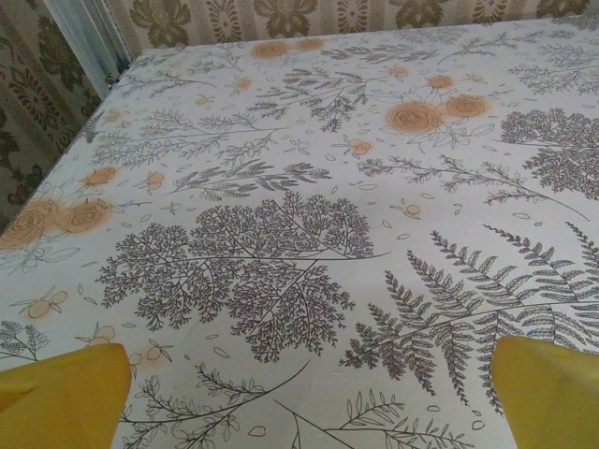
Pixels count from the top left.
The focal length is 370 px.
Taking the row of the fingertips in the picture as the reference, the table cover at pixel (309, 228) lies above it.
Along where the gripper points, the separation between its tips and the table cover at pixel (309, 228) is 0.123 m.
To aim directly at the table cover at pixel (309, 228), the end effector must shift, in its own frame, down.
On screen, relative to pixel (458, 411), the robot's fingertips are higher.
